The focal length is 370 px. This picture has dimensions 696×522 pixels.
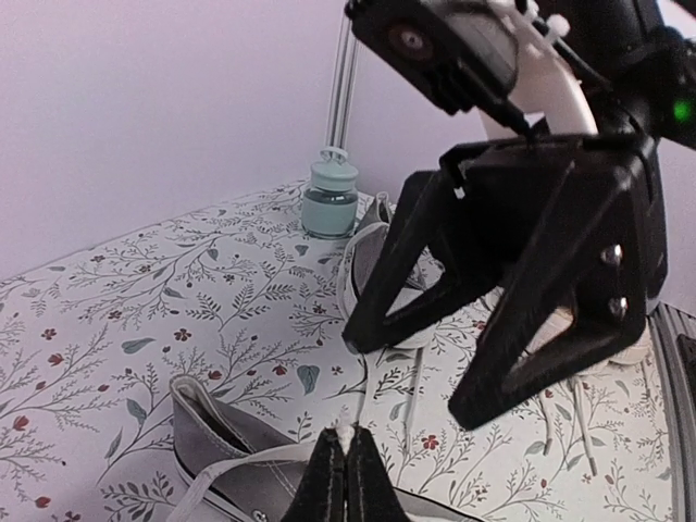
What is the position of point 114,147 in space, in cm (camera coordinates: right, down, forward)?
(-29.8, -14.1, 40.4)

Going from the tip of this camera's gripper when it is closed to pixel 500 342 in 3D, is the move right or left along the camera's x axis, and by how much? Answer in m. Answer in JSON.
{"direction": "right", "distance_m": 0.039}

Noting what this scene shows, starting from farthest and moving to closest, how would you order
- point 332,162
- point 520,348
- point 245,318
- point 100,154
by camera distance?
point 332,162 > point 100,154 > point 245,318 > point 520,348

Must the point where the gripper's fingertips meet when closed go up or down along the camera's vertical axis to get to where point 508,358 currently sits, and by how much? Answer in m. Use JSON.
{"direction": "up", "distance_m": 0.026}

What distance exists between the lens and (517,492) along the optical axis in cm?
21.5

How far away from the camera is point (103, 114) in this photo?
373 mm

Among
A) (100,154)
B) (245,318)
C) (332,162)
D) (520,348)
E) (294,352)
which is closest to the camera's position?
(520,348)

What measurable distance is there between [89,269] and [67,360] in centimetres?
15.6

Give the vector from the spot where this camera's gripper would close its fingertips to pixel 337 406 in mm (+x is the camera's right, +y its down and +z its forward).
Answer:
(-6, 68, 185)

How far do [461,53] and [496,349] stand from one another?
0.08 meters

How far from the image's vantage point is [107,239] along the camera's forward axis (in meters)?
0.44

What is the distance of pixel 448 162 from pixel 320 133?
25.13 inches

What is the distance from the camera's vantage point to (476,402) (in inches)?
3.42

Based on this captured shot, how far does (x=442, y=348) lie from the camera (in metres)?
0.36

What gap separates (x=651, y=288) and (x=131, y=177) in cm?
54.1

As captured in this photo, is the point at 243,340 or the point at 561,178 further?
the point at 243,340

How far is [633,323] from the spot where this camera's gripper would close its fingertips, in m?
0.10

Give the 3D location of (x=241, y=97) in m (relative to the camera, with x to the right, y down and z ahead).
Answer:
(-0.167, -0.257, 0.550)

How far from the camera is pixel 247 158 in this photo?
24.25 inches

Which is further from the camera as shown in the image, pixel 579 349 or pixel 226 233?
pixel 226 233

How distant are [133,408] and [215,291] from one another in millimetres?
170

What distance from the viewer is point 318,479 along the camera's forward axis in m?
0.07

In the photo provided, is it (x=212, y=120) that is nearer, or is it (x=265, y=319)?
(x=265, y=319)

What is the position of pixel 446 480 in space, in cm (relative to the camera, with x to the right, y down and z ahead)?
(7.3, 16.1, 22.6)

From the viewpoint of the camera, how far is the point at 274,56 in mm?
567

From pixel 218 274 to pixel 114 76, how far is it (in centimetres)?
28.5

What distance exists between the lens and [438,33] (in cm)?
9.0
